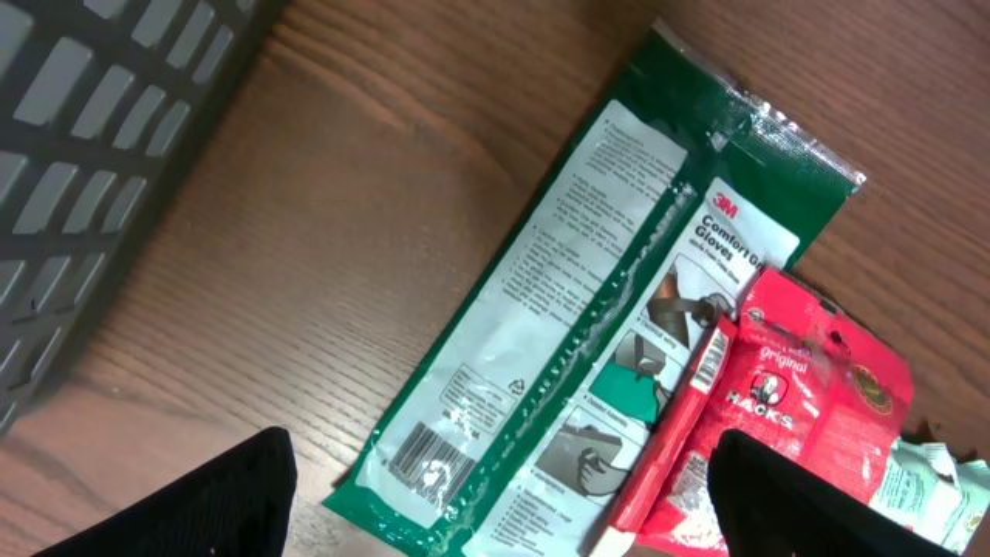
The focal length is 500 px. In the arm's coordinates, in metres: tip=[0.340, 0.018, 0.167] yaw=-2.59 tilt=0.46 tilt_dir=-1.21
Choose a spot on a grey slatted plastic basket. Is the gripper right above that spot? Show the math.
Grey slatted plastic basket: pixel (121, 68)
Going straight down, the gripper lands at: (465, 342)
Gap right in the picture ≈ -0.115 m
Gap up in the picture ≈ 0.099 m
Picture right, in the arm's axes = (cos(yaw), sin(yaw)) = (cos(-2.59), sin(-2.59)) = (-0.852, -0.524)
Picture up, in the arm's axes = (-sin(yaw), cos(yaw)) = (0.524, -0.852)
Move = gap right × picture right + gap up × picture up = -0.115 × (-0.852, -0.524) + 0.099 × (0.524, -0.852) = (0.150, -0.024) m
Goal = tip + move = (0.340, 0.018) + (0.150, -0.024) = (0.490, -0.006) m
Distance to move = √(0.150² + (-0.024)²) = 0.152 m
Lined up (within 0.02 m)? 0.152 ≥ 0.02, so no
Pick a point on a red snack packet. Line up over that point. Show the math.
Red snack packet: pixel (812, 389)
Going straight down, the gripper lands at: (465, 342)
Gap right in the picture ≈ 0.171 m
Gap up in the picture ≈ -0.020 m
Picture right, in the arm's axes = (cos(yaw), sin(yaw)) = (cos(-2.59), sin(-2.59)) = (-0.852, -0.524)
Picture up, in the arm's axes = (-sin(yaw), cos(yaw)) = (0.524, -0.852)
Move = gap right × picture right + gap up × picture up = 0.171 × (-0.852, -0.524) + (-0.020) × (0.524, -0.852) = (-0.156, -0.073) m
Goal = tip + move = (0.340, 0.018) + (-0.156, -0.073) = (0.184, -0.055) m
Distance to move = √((-0.156)² + (-0.073)²) = 0.172 m
Lined up before moving (within 0.02 m)? 0.172 ≥ 0.02, so no
